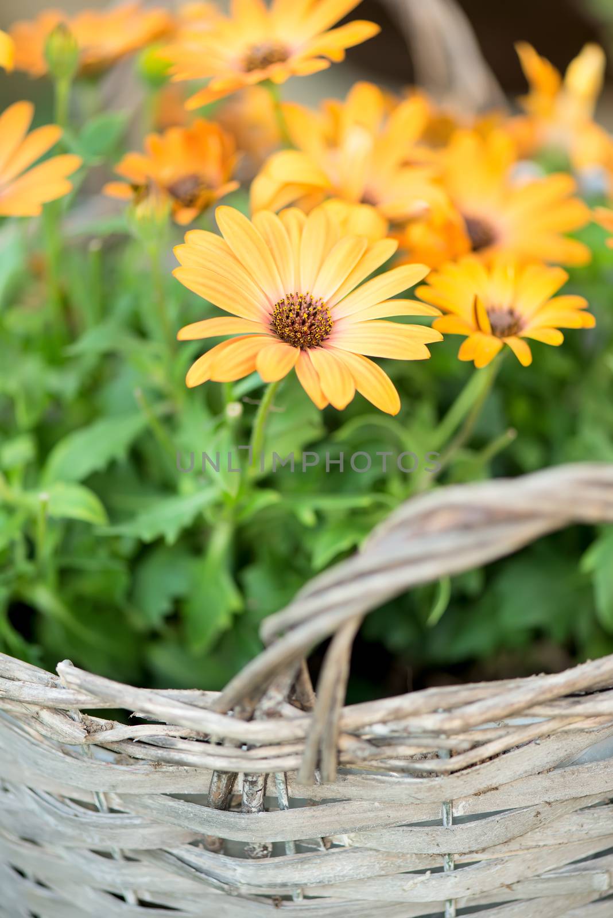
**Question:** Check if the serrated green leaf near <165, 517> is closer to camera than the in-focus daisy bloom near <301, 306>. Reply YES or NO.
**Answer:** NO.

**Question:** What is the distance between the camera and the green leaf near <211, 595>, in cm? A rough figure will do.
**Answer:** I'd estimate 30cm.

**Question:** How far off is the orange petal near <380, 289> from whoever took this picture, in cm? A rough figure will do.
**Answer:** The orange petal near <380, 289> sits about 24cm away.

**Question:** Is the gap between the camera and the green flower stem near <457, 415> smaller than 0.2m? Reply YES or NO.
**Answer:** NO.

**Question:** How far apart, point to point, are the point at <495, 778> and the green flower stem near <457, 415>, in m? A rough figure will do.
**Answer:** I'd say 0.10m.

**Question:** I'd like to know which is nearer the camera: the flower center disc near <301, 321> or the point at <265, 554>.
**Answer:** Going with the flower center disc near <301, 321>.

